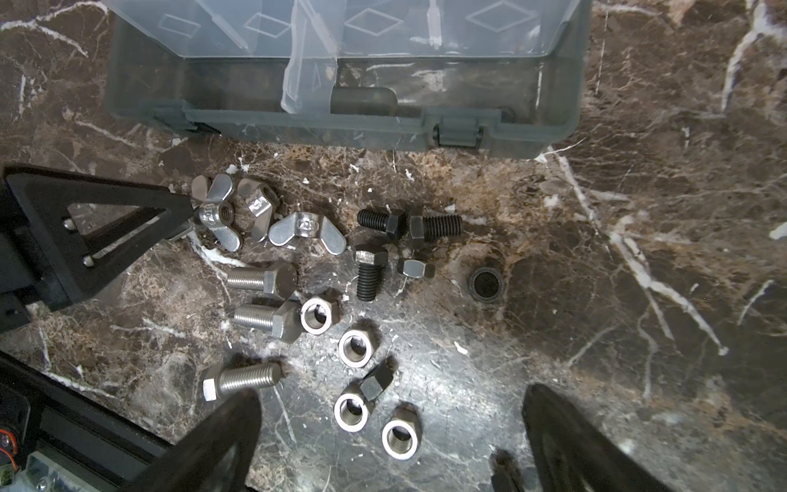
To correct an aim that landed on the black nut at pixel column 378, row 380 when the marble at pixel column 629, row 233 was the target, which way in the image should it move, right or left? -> right
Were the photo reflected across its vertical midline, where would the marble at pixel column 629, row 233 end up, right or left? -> left
